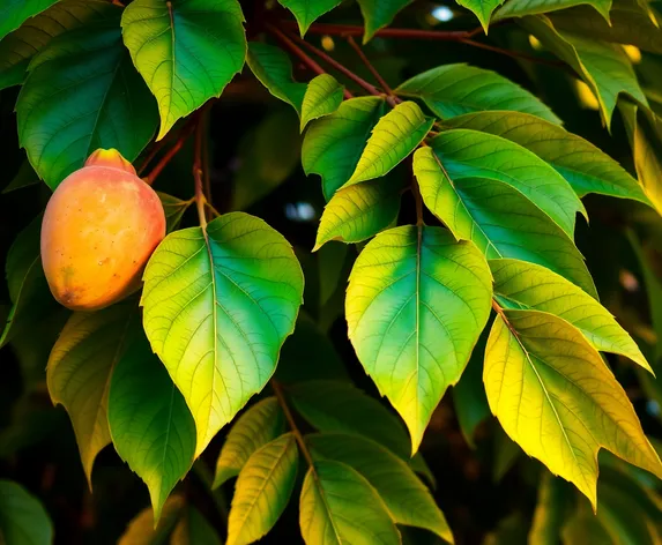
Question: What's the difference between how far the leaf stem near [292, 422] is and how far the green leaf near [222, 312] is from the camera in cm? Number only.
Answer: 15.0

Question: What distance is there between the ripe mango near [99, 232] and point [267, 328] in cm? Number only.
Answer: 9.2

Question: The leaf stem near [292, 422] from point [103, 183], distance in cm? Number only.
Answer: 22.6

